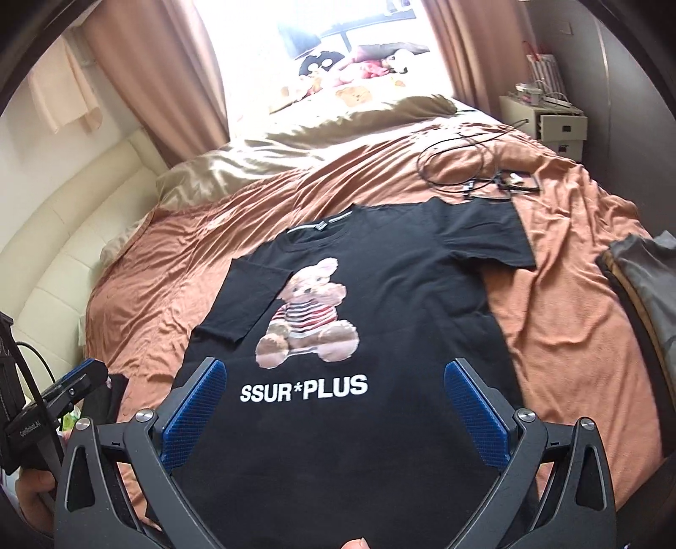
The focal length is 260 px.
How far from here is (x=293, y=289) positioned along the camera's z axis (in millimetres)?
480

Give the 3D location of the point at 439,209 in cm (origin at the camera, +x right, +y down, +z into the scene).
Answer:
(20.6, -15.1, 49.2)

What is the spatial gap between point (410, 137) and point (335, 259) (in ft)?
1.67

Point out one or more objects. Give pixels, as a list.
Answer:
- white nightstand [554, 123]

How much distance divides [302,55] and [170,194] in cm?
120.9

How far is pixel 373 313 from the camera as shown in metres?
0.38

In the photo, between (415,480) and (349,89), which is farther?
(349,89)

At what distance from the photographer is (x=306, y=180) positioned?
0.74 m

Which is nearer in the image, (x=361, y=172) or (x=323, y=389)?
(x=323, y=389)

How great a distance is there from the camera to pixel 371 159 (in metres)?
0.69

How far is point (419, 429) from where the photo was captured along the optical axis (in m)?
0.25

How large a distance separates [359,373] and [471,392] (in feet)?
0.79

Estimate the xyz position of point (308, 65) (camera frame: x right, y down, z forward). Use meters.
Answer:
(-0.175, -1.423, 1.295)

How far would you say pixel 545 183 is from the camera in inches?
16.73

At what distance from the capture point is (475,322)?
308 mm

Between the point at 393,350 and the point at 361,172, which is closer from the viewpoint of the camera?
the point at 393,350

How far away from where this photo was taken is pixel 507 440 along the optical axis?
2.56 inches

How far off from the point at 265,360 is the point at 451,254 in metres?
0.33
